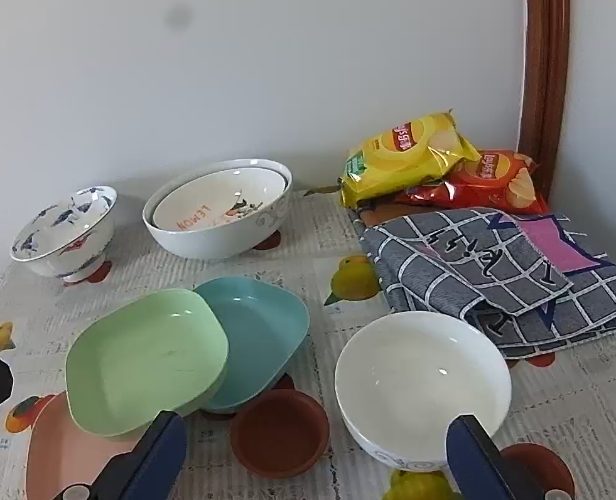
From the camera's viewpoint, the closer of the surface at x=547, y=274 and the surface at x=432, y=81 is the surface at x=547, y=274.
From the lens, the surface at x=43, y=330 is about 16.2 inches away.
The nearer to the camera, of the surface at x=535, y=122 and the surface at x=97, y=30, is the surface at x=97, y=30.
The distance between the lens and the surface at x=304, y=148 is 23.5 inches.
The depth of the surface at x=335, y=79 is 21.4 inches.
